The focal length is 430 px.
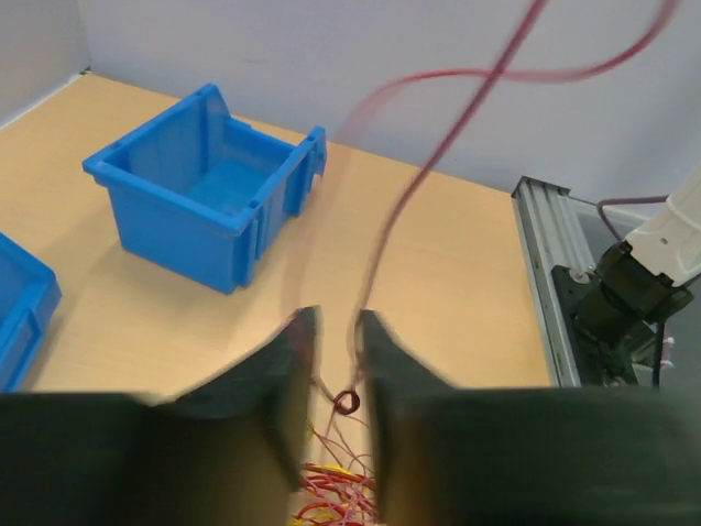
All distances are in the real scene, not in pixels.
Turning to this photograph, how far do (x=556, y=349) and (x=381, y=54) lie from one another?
0.47m

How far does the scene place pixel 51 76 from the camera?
61.4 centimetres

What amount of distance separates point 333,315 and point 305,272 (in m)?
0.07

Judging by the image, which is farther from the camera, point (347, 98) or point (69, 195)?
point (347, 98)

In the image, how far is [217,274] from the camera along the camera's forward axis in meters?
0.43

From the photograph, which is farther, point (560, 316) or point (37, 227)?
point (560, 316)

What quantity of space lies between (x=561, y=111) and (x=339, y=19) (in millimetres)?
360

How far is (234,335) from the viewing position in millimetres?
117

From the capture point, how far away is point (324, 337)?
44.0 cm

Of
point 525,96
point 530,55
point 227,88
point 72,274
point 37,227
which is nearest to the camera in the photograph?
point 72,274

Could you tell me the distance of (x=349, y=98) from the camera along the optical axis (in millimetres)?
678

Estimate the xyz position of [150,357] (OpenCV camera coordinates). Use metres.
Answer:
(-0.179, 0.084, 0.383)

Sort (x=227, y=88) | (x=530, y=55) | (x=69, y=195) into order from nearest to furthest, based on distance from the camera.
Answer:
(x=69, y=195), (x=530, y=55), (x=227, y=88)

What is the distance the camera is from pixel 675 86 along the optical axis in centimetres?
61.2

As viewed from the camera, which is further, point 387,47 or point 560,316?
point 387,47

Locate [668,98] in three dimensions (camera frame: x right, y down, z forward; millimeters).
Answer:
(466, -241, 624)

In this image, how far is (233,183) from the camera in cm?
56.8

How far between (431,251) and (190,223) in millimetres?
311

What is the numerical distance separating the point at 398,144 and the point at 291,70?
20.6cm

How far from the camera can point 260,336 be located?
422mm

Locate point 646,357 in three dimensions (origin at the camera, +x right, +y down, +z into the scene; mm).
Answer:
(355, 113, 506)

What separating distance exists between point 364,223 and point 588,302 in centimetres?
29.2

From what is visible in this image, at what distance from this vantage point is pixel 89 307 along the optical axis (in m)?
0.40
